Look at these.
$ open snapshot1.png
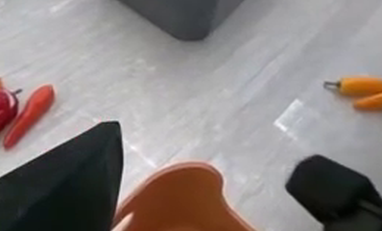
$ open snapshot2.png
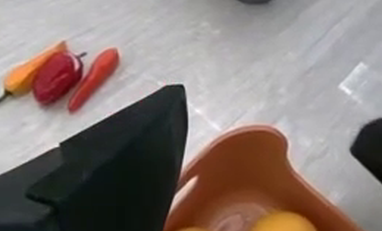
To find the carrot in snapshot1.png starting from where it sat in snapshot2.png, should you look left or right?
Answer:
Left
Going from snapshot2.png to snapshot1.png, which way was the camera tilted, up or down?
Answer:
Up
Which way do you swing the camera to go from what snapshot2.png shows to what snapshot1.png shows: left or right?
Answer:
Right
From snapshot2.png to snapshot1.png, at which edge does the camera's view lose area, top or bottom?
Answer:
Bottom
